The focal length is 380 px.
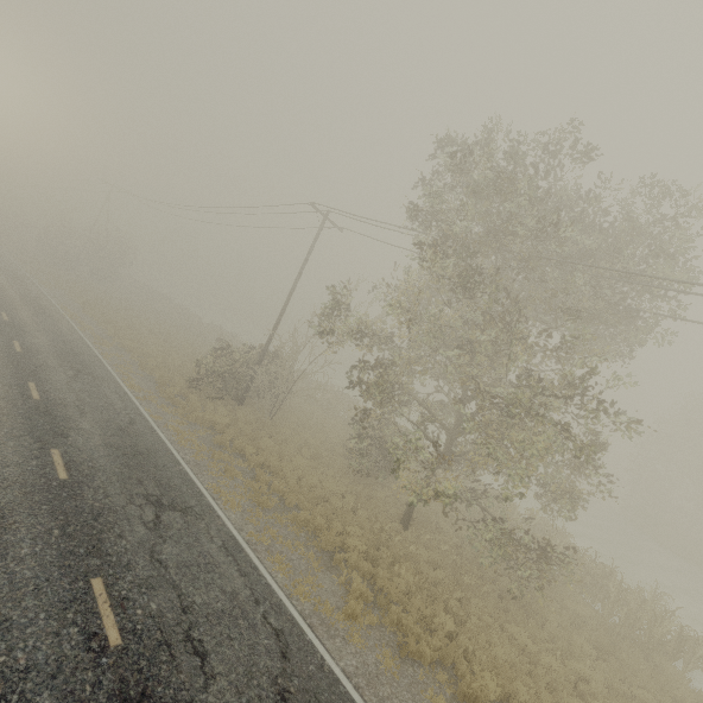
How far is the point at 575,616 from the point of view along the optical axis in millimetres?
13586

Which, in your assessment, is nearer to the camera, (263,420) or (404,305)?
(404,305)

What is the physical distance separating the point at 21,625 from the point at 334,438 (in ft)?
55.5

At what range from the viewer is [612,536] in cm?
2979

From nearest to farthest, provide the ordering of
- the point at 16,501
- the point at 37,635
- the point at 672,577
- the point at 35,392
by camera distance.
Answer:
the point at 37,635 → the point at 16,501 → the point at 35,392 → the point at 672,577

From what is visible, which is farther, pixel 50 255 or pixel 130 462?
pixel 50 255

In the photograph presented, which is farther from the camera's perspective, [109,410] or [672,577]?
[672,577]

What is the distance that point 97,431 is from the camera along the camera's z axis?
40.3 ft

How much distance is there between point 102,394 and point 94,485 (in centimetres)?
681

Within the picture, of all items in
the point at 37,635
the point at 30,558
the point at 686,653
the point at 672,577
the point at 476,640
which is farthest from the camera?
the point at 672,577

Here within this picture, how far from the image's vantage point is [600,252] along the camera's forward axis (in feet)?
38.9

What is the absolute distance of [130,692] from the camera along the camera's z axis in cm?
553

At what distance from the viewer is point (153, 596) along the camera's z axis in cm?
726

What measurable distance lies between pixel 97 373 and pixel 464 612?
17.6 meters

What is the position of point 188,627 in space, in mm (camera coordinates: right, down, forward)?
(-3021, 5107, 6941)

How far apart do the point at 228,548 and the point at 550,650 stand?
32.9 feet

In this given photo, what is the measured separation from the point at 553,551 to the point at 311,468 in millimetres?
9849

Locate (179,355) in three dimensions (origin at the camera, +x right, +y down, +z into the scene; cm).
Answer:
(-1210, 33, 2646)

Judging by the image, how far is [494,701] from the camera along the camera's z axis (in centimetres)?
874

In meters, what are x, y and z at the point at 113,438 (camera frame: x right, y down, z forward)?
(-7.81, 2.88, 12.27)
